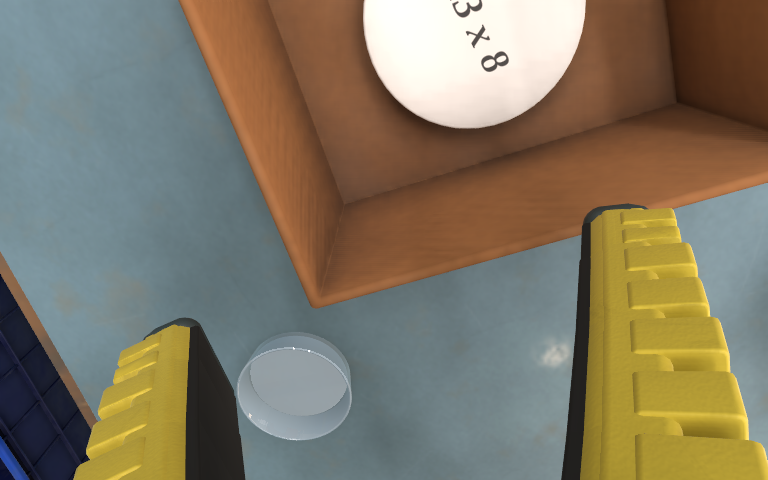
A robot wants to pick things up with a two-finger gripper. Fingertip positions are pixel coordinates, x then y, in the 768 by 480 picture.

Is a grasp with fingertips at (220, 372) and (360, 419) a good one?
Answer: Yes

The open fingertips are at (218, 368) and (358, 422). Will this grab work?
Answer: Yes

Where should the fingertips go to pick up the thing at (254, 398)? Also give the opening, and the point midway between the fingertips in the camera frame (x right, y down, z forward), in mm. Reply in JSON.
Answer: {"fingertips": [[225, 362], [370, 396]], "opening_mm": 86, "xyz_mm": [-49, 81, 309]}

